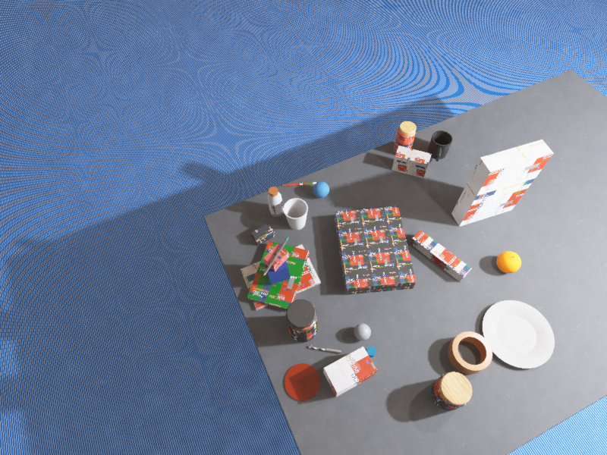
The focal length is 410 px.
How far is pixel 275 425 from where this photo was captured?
5.551 ft

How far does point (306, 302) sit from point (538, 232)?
2.681 ft

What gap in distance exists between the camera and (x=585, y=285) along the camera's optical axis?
1253 millimetres

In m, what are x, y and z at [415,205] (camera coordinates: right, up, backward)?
(0.384, 0.074, -1.419)

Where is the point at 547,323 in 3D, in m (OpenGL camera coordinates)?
(0.698, -0.275, -1.184)

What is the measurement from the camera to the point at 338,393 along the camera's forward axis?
108.5 centimetres

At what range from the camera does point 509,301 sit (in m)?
1.221

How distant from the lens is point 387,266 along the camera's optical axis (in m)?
1.251

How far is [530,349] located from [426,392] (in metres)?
0.325

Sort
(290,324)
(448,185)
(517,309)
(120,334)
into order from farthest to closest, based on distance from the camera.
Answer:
(120,334), (448,185), (517,309), (290,324)

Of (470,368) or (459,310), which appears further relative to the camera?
(459,310)

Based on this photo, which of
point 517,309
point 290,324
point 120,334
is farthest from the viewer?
point 120,334

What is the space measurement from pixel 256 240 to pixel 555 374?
936 millimetres

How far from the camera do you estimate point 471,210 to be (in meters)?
1.293

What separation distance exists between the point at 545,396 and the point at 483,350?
0.190 meters

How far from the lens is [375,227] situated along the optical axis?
1.320 metres

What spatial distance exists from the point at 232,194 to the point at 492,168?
1.469 metres

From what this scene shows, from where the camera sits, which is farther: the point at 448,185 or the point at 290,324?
the point at 448,185

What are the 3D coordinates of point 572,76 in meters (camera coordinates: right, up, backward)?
(1.111, 0.625, -1.709)

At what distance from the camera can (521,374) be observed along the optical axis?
1.133 meters

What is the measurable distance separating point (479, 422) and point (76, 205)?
2187 mm

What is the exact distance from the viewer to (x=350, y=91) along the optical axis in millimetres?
2655

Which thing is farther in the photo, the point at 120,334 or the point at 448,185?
the point at 120,334
